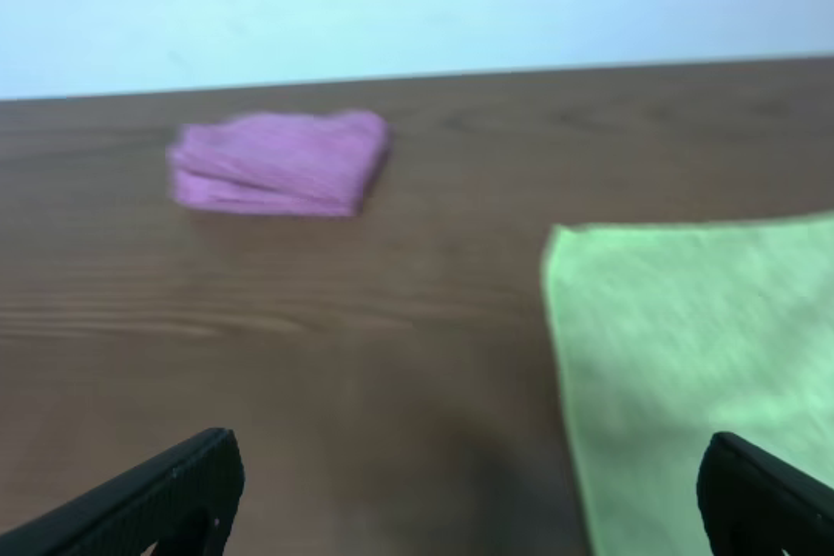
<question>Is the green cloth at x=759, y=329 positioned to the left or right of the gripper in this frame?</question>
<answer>Right!</answer>
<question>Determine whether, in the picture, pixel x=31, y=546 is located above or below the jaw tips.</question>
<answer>In the picture, pixel x=31, y=546 is below the jaw tips.</answer>
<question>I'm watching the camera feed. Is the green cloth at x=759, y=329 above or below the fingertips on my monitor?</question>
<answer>In the 2D image, the green cloth at x=759, y=329 is above the fingertips.</answer>
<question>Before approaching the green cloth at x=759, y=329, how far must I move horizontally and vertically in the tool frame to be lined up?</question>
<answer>You'd move 18.4 cm to the right and 9.4 cm down.</answer>
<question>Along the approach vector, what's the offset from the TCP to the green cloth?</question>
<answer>19.6 cm along the approach axis.</answer>
